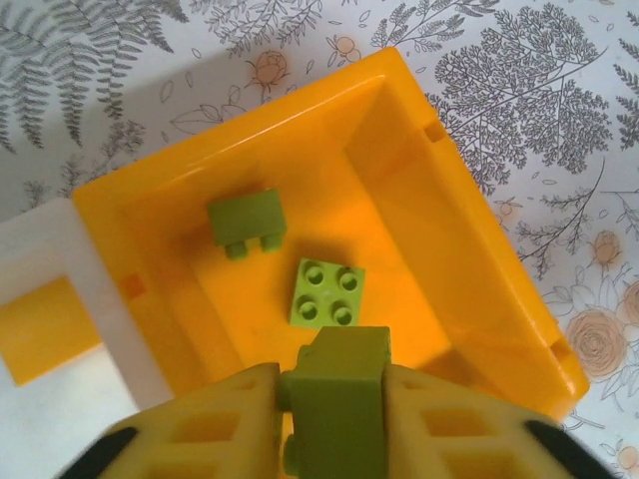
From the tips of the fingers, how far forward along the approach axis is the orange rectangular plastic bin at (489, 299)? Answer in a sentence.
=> Moving straight along its axis, the tool tip reaches the level of the orange rectangular plastic bin at (489, 299) after 6 cm.
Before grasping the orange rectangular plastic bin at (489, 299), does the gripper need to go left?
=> No.
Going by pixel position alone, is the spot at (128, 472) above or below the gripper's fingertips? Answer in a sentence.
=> The spot at (128, 472) appears below the gripper's fingertips in the photo.
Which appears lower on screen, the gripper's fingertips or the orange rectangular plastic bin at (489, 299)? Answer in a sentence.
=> In the camera image, the gripper's fingertips appear lower than the orange rectangular plastic bin at (489, 299).
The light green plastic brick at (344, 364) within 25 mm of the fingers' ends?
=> Yes.
